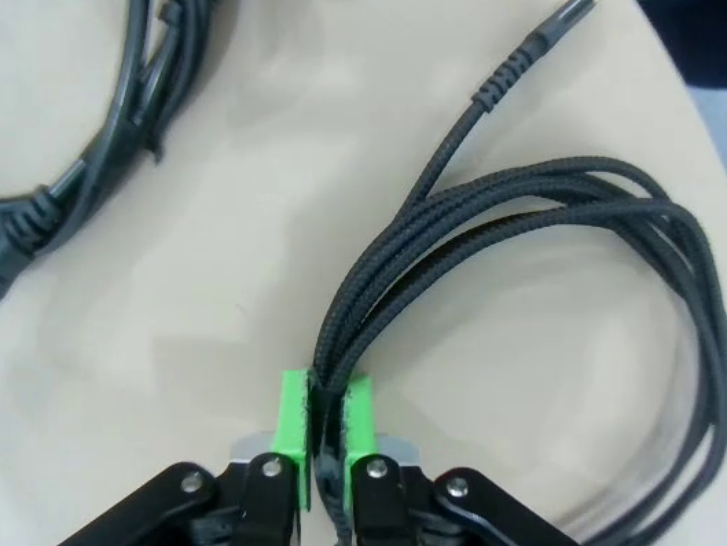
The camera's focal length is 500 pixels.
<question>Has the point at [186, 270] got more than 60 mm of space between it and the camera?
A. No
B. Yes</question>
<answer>B.</answer>
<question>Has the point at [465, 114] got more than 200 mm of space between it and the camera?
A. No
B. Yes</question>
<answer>A.</answer>
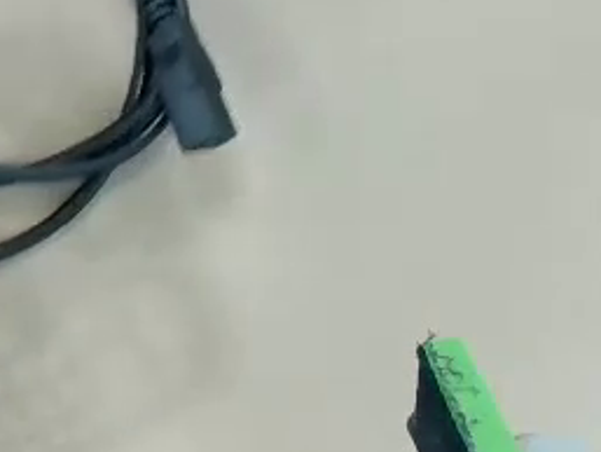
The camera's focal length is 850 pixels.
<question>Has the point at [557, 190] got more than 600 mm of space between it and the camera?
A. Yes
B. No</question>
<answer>B.</answer>
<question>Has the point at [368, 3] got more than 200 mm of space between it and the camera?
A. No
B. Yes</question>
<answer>B.</answer>
